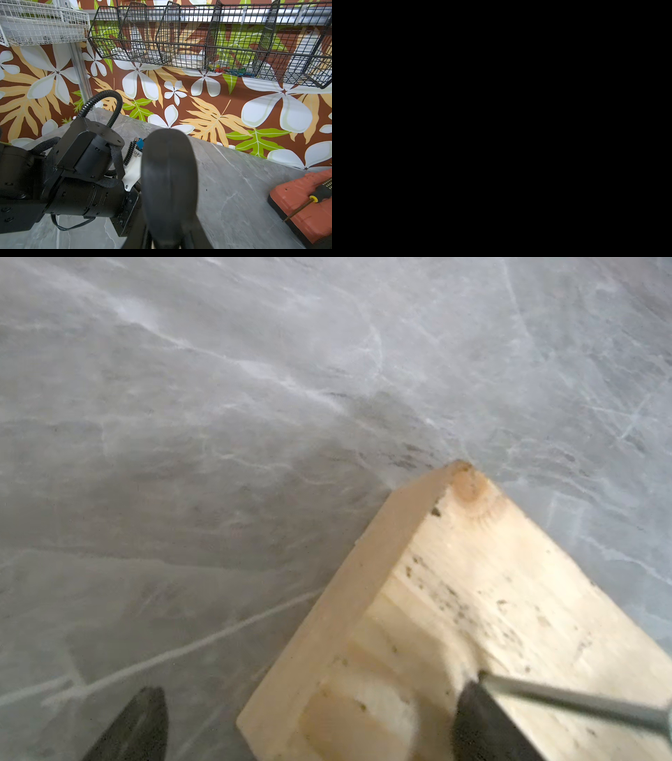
Prompt: Vertical misalignment, gripper frame, to the wooden block at <472, 587>: how much and which way (mm)?
Response: up by 15 mm

Prompt: The wooden block at <472, 587> — how far ahead of the fingertips along the approach axis (mm)?
Response: 18 mm

Prompt: How far to the left or right of where the gripper is pointing is the wooden block at <472, 587> (mm)?
Response: right by 37 mm

